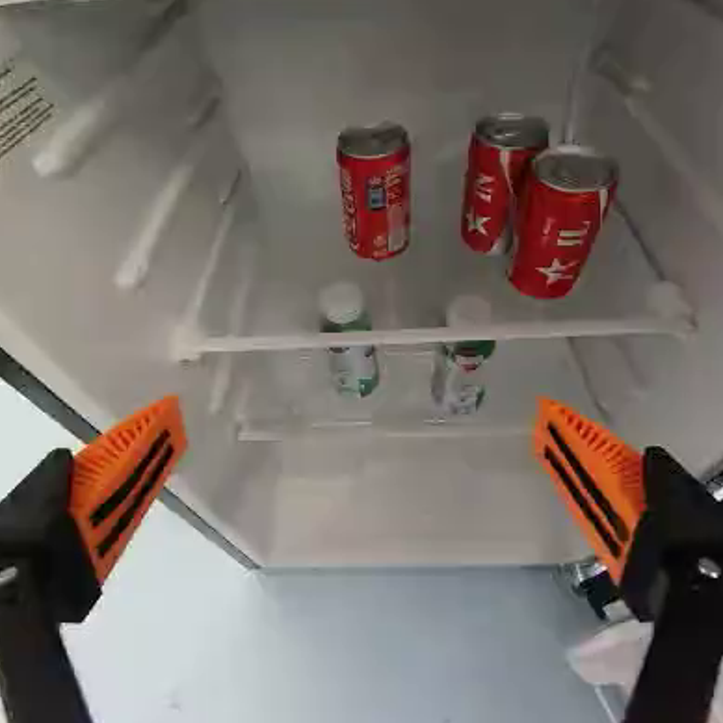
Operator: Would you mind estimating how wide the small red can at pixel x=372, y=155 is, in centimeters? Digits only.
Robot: 5.1
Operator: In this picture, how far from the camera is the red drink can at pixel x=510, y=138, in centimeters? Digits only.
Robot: 32.4
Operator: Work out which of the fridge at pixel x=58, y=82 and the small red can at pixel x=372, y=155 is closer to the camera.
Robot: fridge
